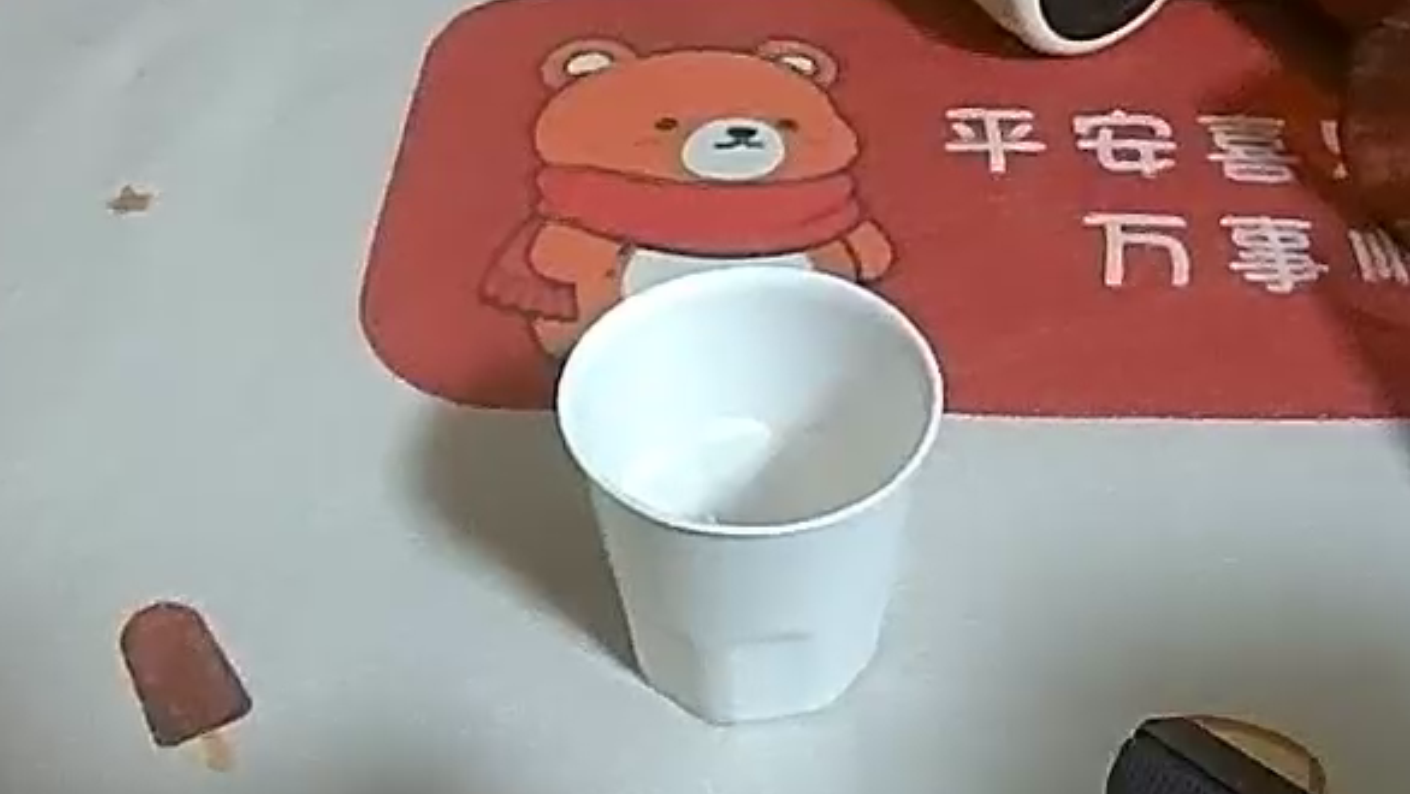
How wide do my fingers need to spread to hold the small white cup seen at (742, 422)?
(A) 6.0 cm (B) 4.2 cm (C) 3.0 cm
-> (A) 6.0 cm
